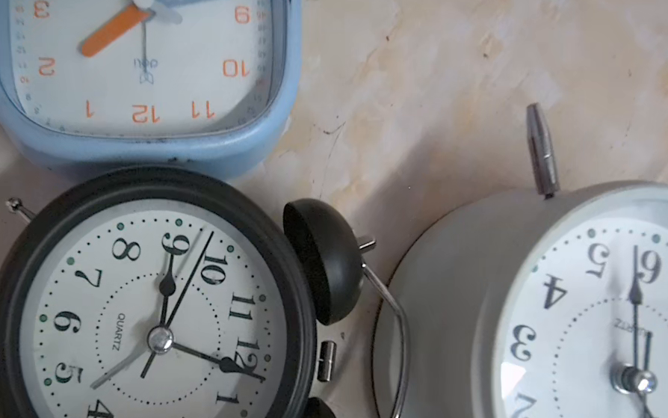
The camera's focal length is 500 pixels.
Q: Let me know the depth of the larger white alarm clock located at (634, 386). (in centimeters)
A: Relative to the camera, the larger white alarm clock located at (634, 386) sits at a depth of 16 centimeters.
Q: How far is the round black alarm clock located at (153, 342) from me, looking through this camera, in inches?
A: The round black alarm clock located at (153, 342) is at a depth of 5 inches.
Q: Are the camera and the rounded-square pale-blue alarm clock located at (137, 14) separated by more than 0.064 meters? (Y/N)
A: Y
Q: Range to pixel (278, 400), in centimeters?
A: Along the camera's viewing axis, pixel (278, 400) is 12 centimeters out.
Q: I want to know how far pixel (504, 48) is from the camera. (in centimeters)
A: The camera sees pixel (504, 48) at a depth of 22 centimeters.
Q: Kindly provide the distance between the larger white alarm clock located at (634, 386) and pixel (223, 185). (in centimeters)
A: The straight-line distance between the larger white alarm clock located at (634, 386) and pixel (223, 185) is 13 centimeters.
